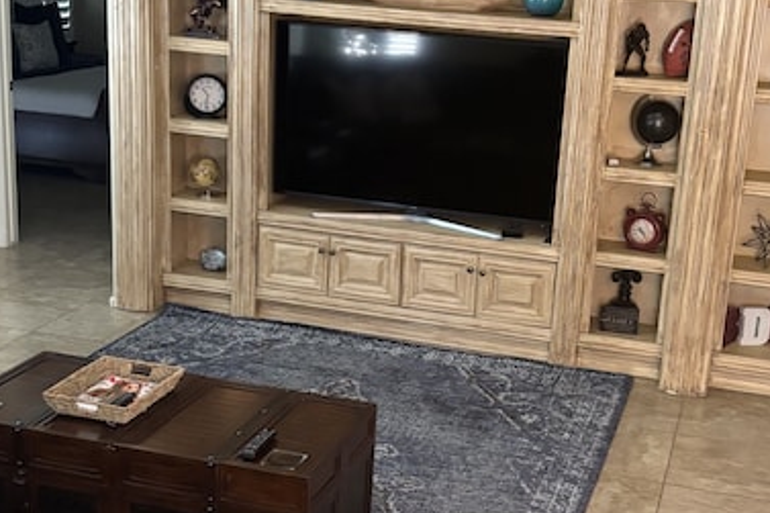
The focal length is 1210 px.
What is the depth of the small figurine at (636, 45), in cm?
552.7
